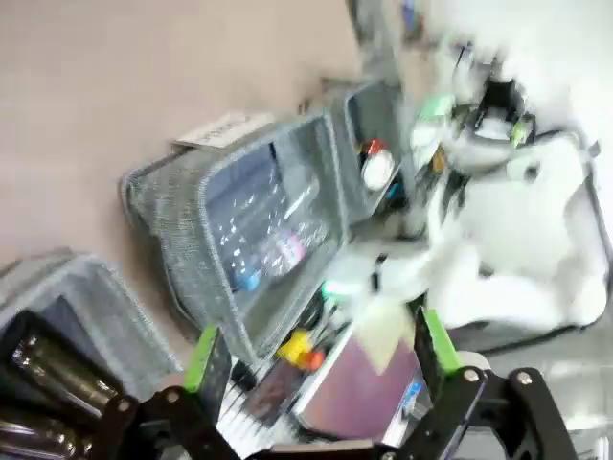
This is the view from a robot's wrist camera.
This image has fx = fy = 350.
**Question:** Depth to the spot at pixel [563, 62], please.
**Answer:** around 215.3 cm

**Question:** Does the plastic bottles @ [268, 230] lie farther from the camera than the spot at pixel [70, 76]? (Y/N)
**Answer:** Y

**Question:** More than 7 cm between the camera and the spot at pixel [185, 384]? (Y/N)
**Answer:** Y

**Question:** Is the spot at pixel [431, 277] nearer to the camera than the spot at pixel [321, 38], or the other way round?
**Answer:** the spot at pixel [321, 38]

**Question:** Please verify whether the lens is less than 40 cm from the spot at pixel [350, 330]. (Y/N)
**Answer:** N

**Question:** Where along the depth axis is the spot at pixel [213, 141], counting from the camera?
**Answer:** around 34.8 cm

